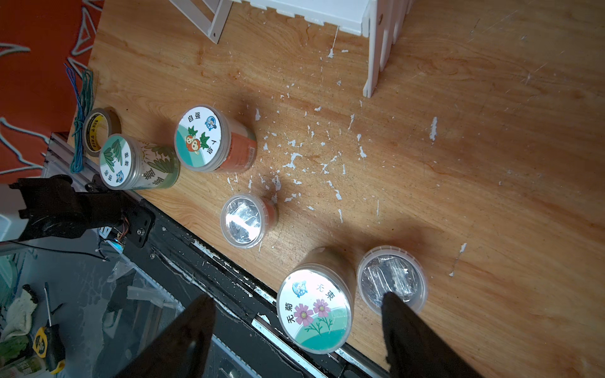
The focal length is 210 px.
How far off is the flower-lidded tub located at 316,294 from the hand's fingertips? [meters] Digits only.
0.145
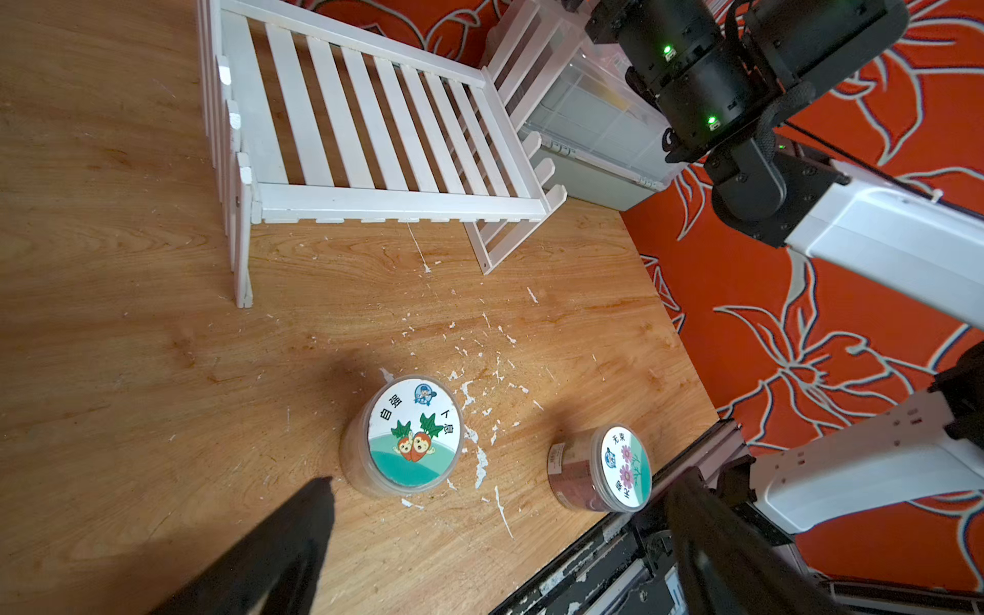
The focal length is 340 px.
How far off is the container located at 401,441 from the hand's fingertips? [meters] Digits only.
0.187
